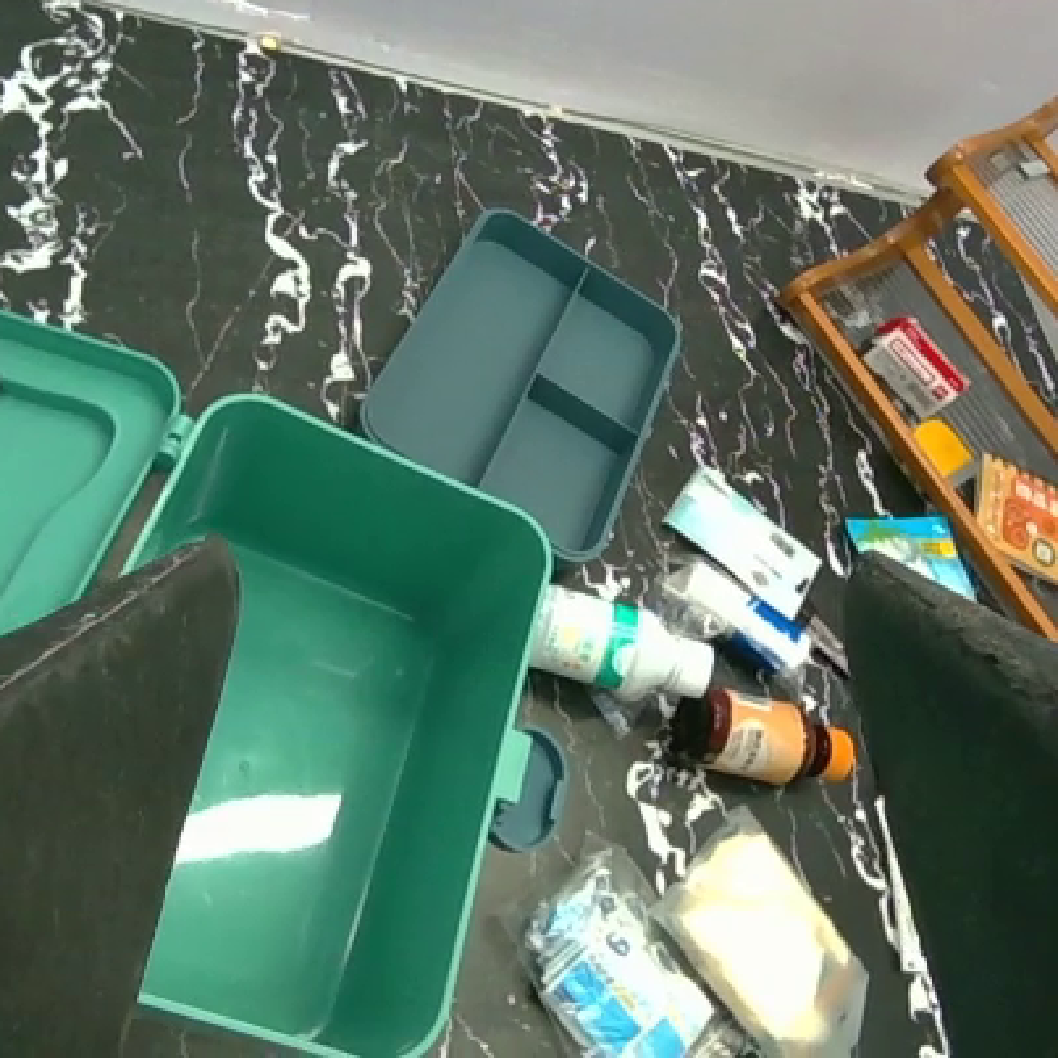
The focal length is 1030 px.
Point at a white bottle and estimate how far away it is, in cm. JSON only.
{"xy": [620, 649], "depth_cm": 52.2}
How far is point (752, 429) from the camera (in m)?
0.717
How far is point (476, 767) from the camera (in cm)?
40.9
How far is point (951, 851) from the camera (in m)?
0.107
